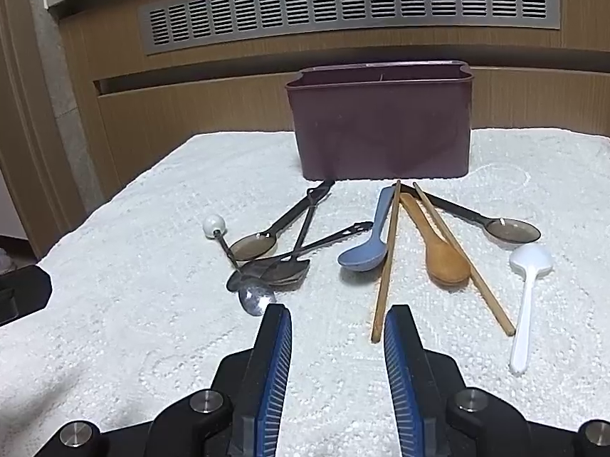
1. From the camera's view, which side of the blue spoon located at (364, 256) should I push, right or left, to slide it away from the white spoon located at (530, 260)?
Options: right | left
right
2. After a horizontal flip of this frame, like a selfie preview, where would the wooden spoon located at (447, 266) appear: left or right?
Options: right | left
left
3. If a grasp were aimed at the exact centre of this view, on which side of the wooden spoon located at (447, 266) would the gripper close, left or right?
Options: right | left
left
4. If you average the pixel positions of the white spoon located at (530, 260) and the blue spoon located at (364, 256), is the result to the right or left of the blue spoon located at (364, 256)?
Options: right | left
right
